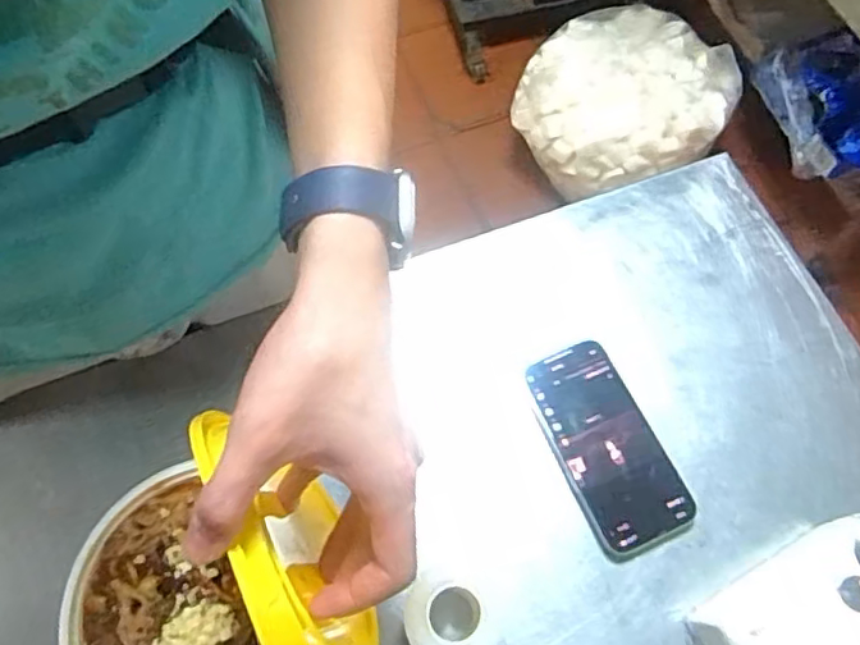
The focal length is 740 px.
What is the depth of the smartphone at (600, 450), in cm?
51.8
